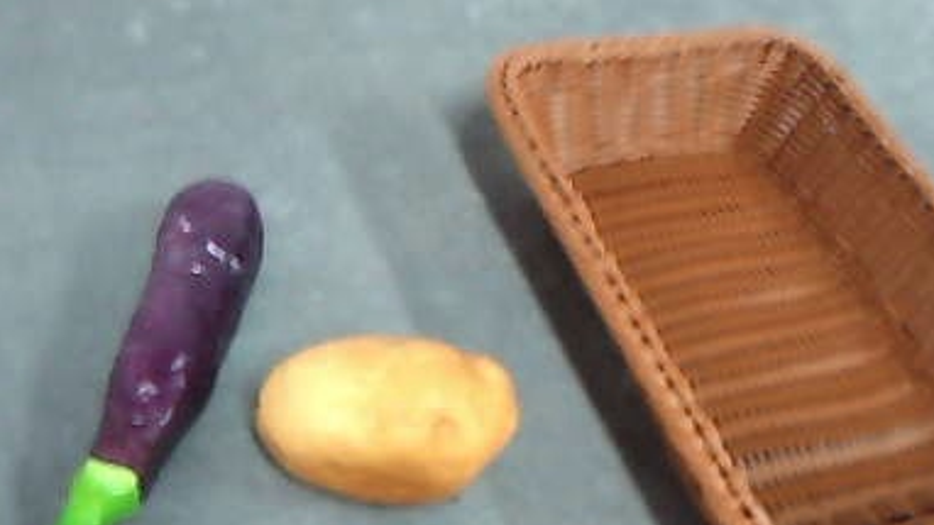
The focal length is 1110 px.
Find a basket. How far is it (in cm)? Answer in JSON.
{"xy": [874, 411], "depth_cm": 51.2}
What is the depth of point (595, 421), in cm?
47.5
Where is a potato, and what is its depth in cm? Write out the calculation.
Location: (380, 418)
Edge pixels: (257, 418), (517, 418)
Span in the image = 517 - 257 = 260 px
Physical span ≈ 9.2 cm
Distance = focal length × physical span / span in the image = 1110 × 9.2 / 260 = 39.3 cm
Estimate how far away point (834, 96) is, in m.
0.57
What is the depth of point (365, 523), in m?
0.42
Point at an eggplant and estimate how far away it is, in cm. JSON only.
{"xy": [179, 333], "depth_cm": 40.7}
